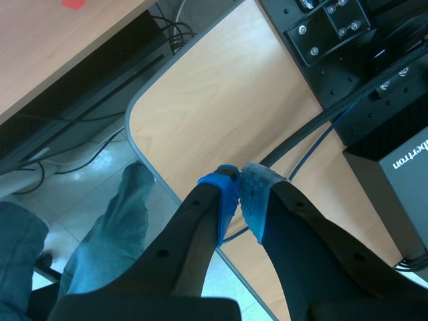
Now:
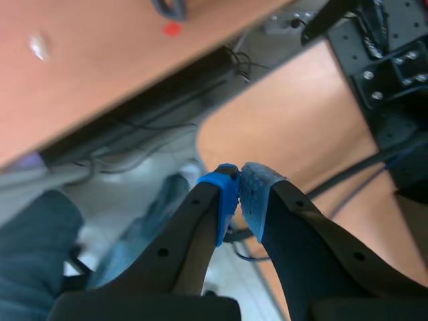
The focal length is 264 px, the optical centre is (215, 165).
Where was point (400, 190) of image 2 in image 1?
[349, 148]
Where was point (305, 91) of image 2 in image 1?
[239, 56]
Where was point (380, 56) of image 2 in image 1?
[311, 6]
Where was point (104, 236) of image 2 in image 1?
[73, 238]
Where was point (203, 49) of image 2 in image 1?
[118, 22]
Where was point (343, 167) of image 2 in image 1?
[290, 132]
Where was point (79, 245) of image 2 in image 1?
[49, 253]
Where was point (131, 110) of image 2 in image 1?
[59, 103]
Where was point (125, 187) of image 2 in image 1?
[85, 185]
